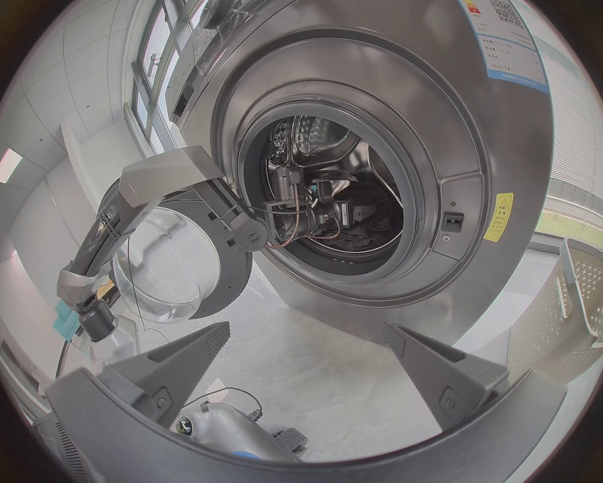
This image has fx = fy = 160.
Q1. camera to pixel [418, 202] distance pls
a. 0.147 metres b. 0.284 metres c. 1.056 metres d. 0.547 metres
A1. a.

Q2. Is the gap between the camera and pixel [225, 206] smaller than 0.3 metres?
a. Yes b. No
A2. a.

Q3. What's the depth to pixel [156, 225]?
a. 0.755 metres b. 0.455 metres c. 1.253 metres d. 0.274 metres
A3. d.

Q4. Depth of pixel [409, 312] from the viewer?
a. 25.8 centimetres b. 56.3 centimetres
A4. a.

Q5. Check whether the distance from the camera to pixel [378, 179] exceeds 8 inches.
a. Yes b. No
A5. a.

